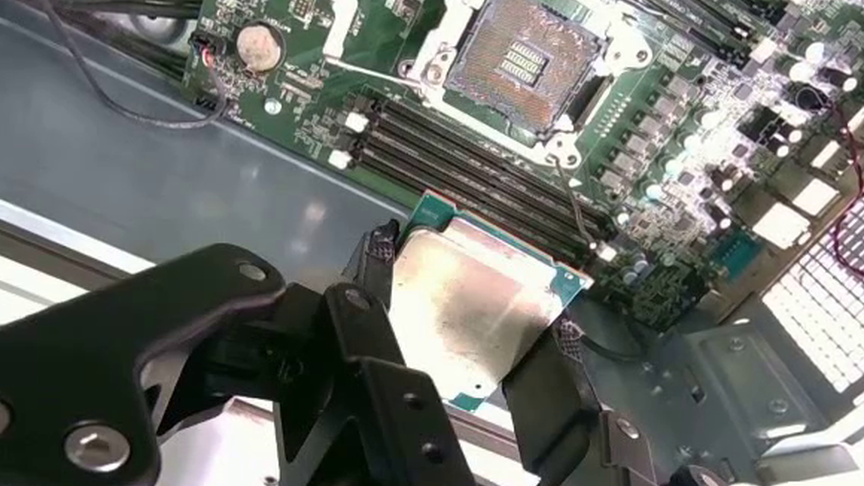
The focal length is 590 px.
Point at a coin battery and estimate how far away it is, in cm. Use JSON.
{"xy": [256, 43], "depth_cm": 27.0}
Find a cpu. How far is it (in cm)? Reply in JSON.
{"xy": [464, 340], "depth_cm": 15.6}
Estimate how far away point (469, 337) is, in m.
0.16
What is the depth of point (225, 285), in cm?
10.1
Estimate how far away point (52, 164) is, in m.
0.21
